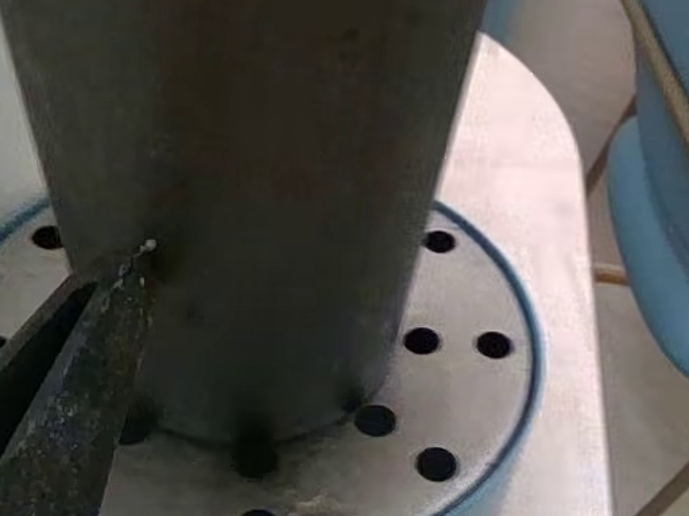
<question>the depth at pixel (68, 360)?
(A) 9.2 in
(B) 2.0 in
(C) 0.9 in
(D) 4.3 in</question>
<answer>D</answer>
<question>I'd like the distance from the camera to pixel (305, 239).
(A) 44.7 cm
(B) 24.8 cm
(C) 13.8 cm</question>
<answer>C</answer>
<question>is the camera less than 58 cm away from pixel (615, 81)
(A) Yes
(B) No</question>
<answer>B</answer>
